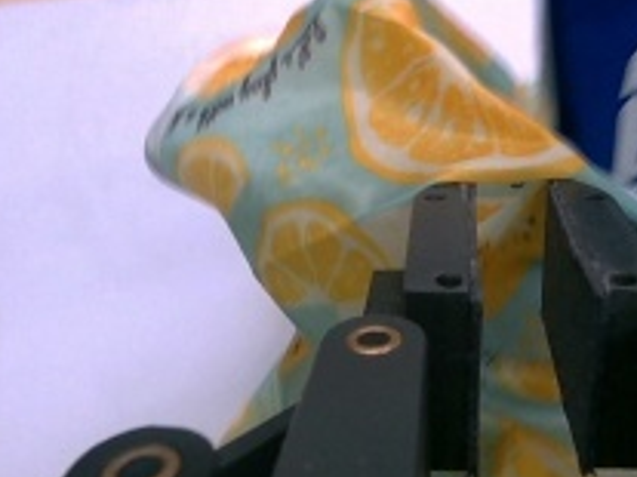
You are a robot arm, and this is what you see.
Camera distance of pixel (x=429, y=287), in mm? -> 76 mm
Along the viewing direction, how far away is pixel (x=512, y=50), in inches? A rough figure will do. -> 17 in
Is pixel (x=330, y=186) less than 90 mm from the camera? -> No
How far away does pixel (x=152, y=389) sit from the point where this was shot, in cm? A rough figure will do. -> 26 cm
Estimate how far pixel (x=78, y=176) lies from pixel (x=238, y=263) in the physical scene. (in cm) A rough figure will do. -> 10 cm
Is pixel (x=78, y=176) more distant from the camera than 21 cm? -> Yes
